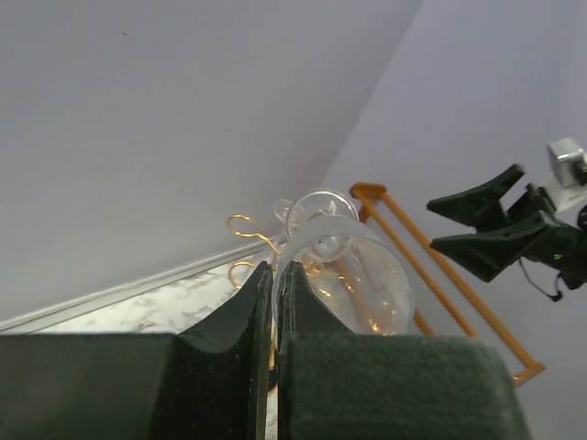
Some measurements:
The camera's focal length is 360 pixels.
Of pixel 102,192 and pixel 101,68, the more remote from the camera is pixel 102,192.
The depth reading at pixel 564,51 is 64.4 cm.
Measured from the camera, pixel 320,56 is 69.6 cm away.
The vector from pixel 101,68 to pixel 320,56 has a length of 40.6 cm.
